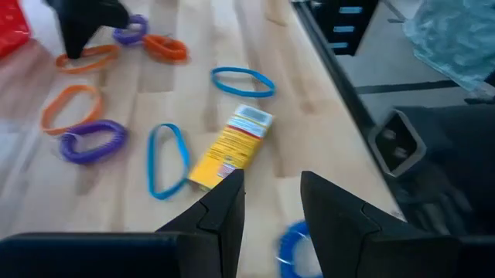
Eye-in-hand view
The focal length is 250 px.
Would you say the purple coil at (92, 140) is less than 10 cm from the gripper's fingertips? No.
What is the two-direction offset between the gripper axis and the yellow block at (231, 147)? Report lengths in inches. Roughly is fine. Left 1 in, down 1 in.
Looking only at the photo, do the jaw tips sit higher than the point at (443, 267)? Yes.
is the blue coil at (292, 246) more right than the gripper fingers Yes.
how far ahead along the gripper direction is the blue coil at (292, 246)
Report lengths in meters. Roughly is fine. 0.04 m.
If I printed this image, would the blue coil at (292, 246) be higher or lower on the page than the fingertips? Lower.
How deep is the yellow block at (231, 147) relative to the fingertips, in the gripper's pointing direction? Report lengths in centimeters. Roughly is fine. 10 cm.
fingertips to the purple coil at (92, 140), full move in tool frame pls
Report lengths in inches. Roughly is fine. Left 6 in, down 1 in, forward 5 in.
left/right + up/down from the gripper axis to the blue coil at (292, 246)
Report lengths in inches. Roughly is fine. Right 1 in, down 3 in.
